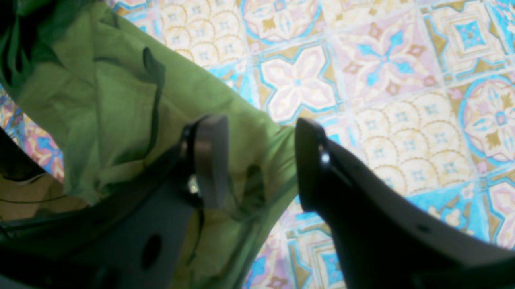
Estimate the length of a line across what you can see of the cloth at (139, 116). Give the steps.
Real size ~ 16.2 cm
Edges: (84, 199), (180, 55)
Apparent size = sqrt((180 - 84)**2 + (199 - 55)**2) = 173 px
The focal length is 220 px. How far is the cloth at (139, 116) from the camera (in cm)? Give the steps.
Depth = focal length * real size / apparent size = 220 * 16.2 / 173 = 20.6 cm
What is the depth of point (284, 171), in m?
0.192
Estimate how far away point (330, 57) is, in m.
0.226
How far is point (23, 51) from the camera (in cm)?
23.9
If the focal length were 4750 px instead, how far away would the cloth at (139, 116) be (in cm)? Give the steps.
Depth = focal length * real size / apparent size = 4750 * 16.2 / 173 = 444.8 cm
